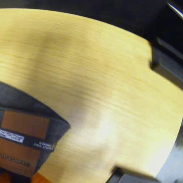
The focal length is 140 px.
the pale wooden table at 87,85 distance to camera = 15.7 cm.
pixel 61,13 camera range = 18.3 cm.
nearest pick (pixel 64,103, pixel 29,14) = Pixel 64,103.
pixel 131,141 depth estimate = 15.5 cm.
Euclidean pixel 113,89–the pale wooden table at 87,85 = 3.2 cm.
